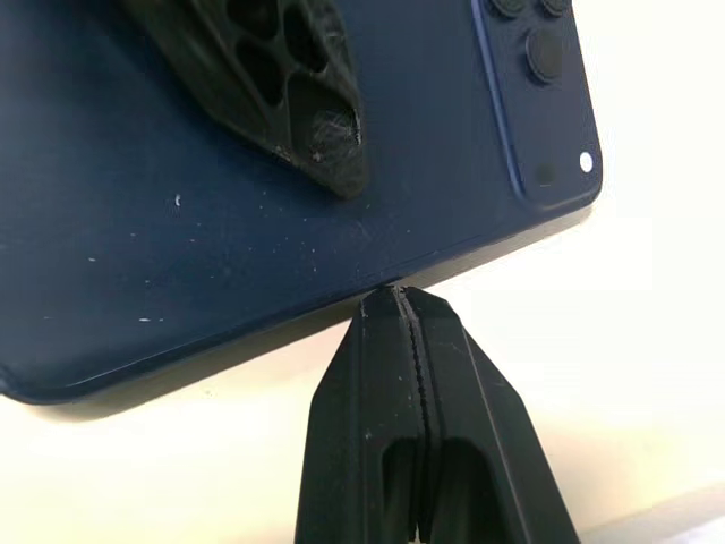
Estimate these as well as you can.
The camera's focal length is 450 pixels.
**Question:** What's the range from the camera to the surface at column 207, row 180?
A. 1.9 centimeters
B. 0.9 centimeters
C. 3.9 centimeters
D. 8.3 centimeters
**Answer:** D

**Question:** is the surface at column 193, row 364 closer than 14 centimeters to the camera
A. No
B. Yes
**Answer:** B

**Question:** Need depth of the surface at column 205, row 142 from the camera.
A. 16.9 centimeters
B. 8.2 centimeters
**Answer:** B

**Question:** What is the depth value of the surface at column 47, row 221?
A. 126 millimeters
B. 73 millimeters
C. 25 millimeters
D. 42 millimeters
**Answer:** B

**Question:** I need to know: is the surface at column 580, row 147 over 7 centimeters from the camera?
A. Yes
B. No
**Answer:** A

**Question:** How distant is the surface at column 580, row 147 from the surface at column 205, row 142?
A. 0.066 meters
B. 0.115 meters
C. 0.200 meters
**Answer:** B

